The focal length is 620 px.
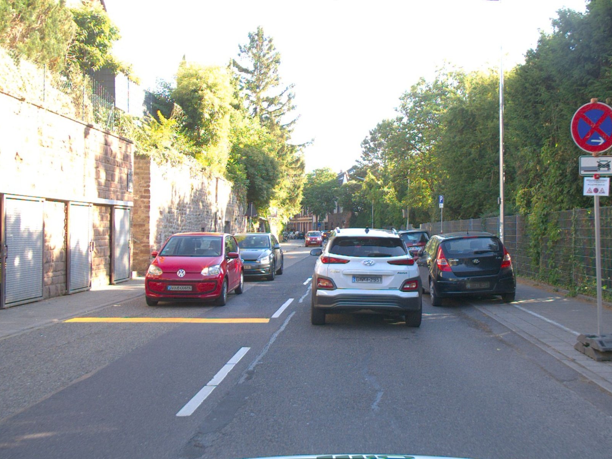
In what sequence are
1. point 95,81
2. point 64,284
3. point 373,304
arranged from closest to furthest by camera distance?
point 373,304, point 64,284, point 95,81

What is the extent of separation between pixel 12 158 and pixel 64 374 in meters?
6.70

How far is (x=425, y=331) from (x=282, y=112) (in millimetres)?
58561

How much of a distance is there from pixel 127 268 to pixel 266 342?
10.4 meters

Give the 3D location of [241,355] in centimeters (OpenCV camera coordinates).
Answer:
(-77, 145, 752)

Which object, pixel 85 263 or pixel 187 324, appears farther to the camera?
pixel 85 263

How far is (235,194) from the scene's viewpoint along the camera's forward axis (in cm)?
3386

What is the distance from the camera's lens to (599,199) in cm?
1294

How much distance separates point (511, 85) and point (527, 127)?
74.0 inches

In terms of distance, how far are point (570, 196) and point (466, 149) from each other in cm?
1323

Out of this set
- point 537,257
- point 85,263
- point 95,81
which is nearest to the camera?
point 85,263

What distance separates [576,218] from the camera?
14117 mm

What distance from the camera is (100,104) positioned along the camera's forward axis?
20.6 meters

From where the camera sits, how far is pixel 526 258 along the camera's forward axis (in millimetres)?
18368

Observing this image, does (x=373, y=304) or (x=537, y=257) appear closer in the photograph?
(x=373, y=304)

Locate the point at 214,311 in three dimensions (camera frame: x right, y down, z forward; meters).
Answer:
(-1.70, 1.46, 11.52)

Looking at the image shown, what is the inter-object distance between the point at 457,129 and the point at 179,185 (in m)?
13.7

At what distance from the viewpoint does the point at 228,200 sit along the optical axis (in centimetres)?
3223

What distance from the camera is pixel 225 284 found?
41.5 ft

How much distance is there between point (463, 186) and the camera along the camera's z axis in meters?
30.8

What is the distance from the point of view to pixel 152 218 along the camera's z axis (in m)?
20.2

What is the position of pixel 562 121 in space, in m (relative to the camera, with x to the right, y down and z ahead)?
(6.11, -2.46, 14.47)
